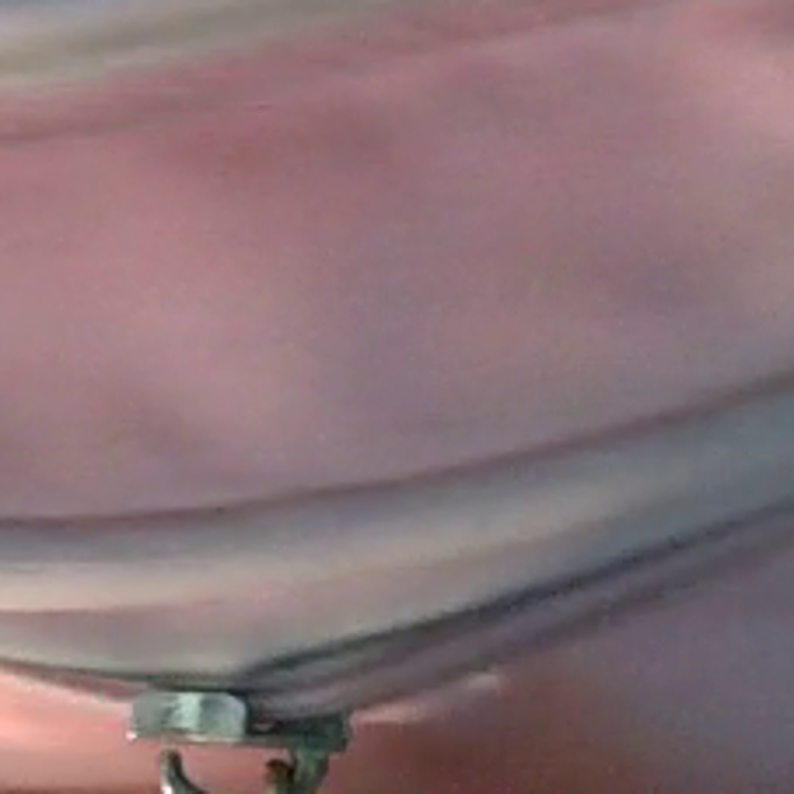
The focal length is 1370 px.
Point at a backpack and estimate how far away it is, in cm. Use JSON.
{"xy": [239, 173], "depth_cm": 9.4}
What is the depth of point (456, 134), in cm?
9.5
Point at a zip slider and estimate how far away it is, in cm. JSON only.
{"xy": [176, 718], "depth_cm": 9.4}
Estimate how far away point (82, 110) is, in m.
0.093
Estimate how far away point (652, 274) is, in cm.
9.3
